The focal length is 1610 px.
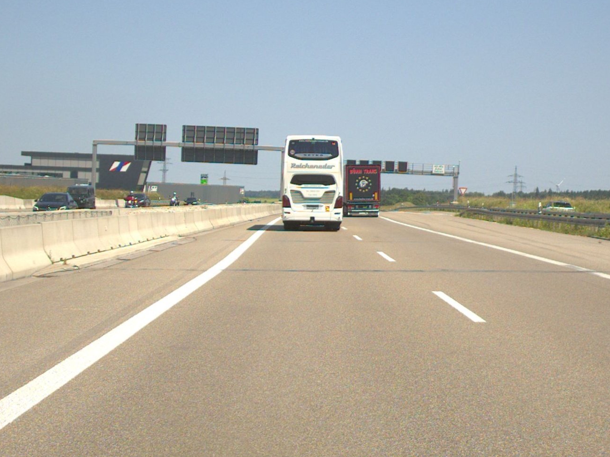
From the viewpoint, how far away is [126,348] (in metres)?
16.0

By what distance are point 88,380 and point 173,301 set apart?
938 centimetres

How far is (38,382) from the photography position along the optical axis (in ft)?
42.9

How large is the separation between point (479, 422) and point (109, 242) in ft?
87.0

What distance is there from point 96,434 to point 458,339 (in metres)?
7.42

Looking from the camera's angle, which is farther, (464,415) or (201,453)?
(464,415)

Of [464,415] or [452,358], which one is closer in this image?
[464,415]

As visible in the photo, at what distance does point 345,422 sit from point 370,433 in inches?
22.6

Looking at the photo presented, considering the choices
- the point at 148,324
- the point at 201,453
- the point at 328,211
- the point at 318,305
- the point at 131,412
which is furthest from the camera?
the point at 328,211

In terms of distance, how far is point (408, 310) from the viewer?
832 inches

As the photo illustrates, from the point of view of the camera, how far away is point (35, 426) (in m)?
10.5

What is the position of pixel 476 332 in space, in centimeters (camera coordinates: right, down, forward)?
(190, 115, 1790)

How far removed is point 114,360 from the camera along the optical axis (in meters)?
14.7

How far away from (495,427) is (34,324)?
28.9 feet

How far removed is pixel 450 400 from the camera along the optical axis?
12072 millimetres

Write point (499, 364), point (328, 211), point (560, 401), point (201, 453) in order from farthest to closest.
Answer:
point (328, 211) > point (499, 364) > point (560, 401) > point (201, 453)

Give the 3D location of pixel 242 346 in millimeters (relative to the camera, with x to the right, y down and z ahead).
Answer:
(-623, 1181, 16163)

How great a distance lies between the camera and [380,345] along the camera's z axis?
1634cm

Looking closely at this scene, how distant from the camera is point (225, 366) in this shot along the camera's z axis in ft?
47.3

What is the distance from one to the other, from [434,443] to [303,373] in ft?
13.1

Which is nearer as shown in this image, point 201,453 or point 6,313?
point 201,453

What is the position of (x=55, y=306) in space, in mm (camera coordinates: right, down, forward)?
(-3268, 1025, 21234)

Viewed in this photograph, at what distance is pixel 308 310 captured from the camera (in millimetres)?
20981
